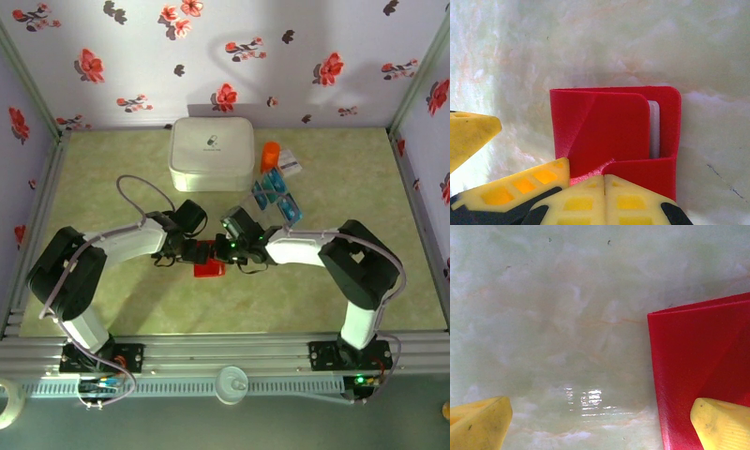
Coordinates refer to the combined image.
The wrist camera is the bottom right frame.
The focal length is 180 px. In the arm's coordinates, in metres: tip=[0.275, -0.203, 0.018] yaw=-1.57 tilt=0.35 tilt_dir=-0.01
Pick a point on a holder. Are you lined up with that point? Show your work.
Holder: pixel (693, 365)
Going straight down, the gripper lands at: (602, 388)
Error right in the image ≈ 0.042 m
Error up in the image ≈ 0.018 m
Image right, in the arm's axes = (cos(yaw), sin(yaw)) = (cos(-1.57), sin(-1.57)) = (0.001, -1.000)
Image up, in the arm's axes = (-sin(yaw), cos(yaw)) = (1.000, 0.001)
Move = error right × image right + error up × image up = 0.042 × (0.001, -1.000) + 0.018 × (1.000, 0.001) = (0.018, -0.042) m
Target = tip + move = (0.275, -0.203) + (0.018, -0.042) = (0.293, -0.245) m
Length of the move = √(0.018² + (-0.042)²) = 0.046 m
Lined up (within 0.02 m)? 0.046 ≥ 0.02, so no
